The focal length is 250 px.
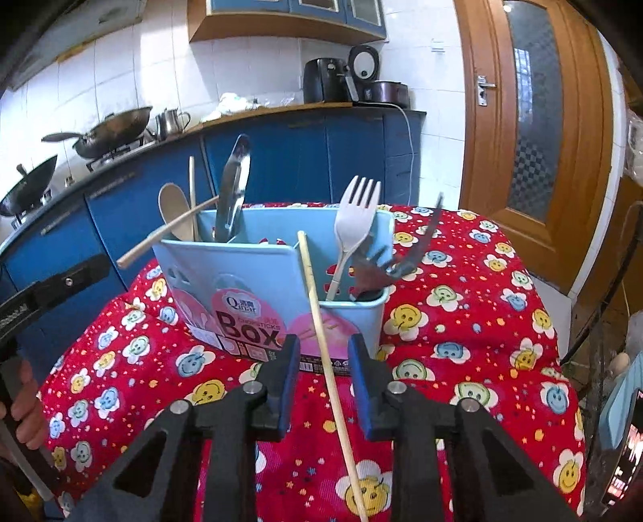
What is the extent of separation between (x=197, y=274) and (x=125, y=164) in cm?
59.5

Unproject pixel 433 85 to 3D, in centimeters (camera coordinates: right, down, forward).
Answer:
(63.3, -110.4, 97.0)

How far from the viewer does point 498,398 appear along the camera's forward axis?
0.441 feet

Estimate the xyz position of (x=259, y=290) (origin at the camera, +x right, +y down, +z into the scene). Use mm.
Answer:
(-39, 7, 149)

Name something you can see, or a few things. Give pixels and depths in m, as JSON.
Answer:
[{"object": "wooden spoon", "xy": [174, 211], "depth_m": 0.189}, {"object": "light blue utensil box", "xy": [265, 273], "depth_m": 0.139}, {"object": "red smiley tablecloth", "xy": [461, 329], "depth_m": 0.197}, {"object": "white plastic fork", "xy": [356, 213], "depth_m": 0.166}]

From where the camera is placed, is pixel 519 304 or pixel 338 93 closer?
pixel 519 304

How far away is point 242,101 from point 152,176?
395 millimetres

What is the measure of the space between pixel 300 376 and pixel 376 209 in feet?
0.45

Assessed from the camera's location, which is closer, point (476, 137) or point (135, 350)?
point (135, 350)

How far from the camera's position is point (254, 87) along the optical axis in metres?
0.96

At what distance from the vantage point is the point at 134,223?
533 millimetres

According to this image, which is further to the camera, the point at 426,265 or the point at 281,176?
the point at 281,176

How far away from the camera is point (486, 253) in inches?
11.19

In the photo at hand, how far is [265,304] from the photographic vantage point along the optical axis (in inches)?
6.09

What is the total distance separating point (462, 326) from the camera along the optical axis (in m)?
0.20

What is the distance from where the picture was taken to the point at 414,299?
23.1cm

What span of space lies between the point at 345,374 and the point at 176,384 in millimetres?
146

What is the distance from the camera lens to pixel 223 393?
0.17 m
